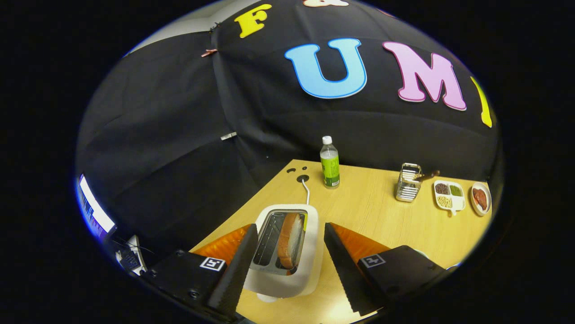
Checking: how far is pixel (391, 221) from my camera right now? Around 31.7 cm
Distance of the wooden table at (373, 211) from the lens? Around 37.3 cm
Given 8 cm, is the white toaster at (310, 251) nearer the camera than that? No
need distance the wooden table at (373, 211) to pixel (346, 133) Around 38.4 cm
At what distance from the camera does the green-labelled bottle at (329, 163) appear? Around 47.6 cm
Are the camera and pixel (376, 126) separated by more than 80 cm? No
